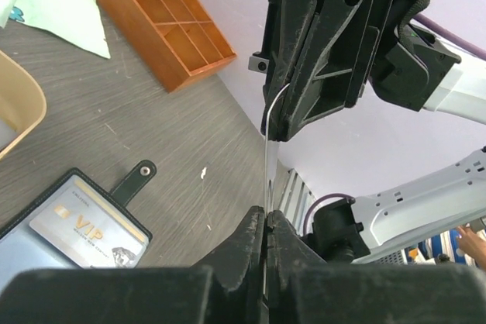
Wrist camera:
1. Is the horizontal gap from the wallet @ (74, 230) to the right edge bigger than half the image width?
yes
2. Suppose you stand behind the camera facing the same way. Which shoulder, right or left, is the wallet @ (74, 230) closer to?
left
